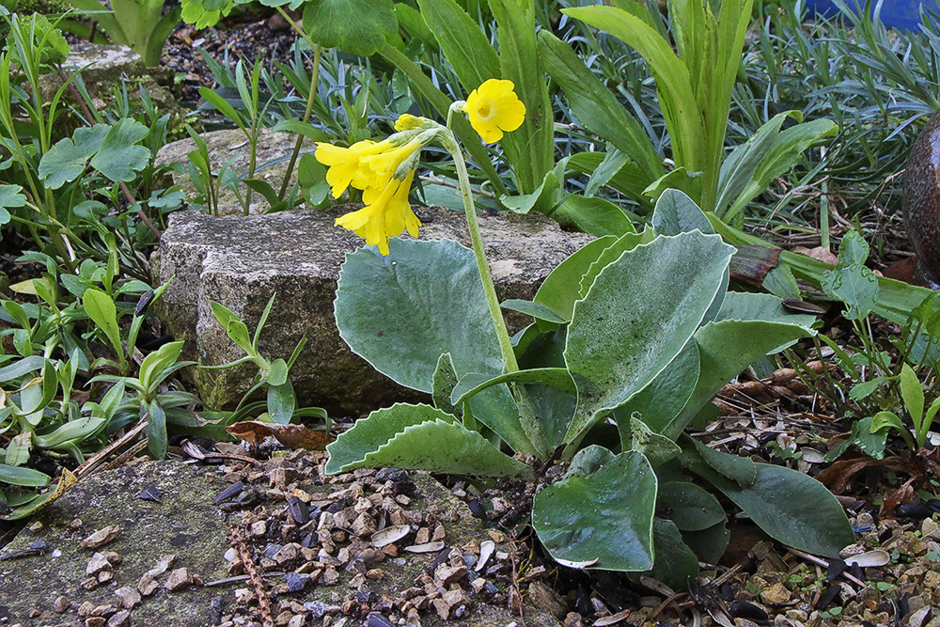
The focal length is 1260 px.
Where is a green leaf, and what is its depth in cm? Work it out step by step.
Position in the image: (640, 318)
Edge pixels: (567, 438), (706, 235)
Size in the image = √((706 − 567)² + (438 − 235)²) = 246 px
Physical size ≈ 8.5 cm
Distance = focal length × physical size / size in the image = 1260 × 8.5 / 246 = 43.5 cm
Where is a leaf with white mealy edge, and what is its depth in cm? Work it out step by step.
Position in the image: (426, 322)
Edge pixels: (356, 251), (533, 450)
Size in the image = √((533 − 356)² + (450 − 251)²) = 266 px
Physical size ≈ 10.4 cm
Distance = focal length × physical size / size in the image = 1260 × 10.4 / 266 = 49.3 cm
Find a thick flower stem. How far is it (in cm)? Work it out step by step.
Position in the image: (493, 307)
Edge pixels: (448, 130), (541, 457)
Size in the image = √((541 − 448)² + (457 − 130)²) = 340 px
Physical size ≈ 12.1 cm
Distance = focal length × physical size / size in the image = 1260 × 12.1 / 340 = 44.8 cm
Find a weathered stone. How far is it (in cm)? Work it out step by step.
Position in the image: (311, 293)
Edge pixels: (161, 312), (589, 237)
Size in the image = √((589 − 161)² + (312 − 237)²) = 435 px
Physical size ≈ 20.0 cm
Distance = focal length × physical size / size in the image = 1260 × 20.0 / 435 = 57.9 cm
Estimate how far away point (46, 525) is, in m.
0.47
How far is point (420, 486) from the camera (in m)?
0.48
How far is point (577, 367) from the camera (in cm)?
44.4
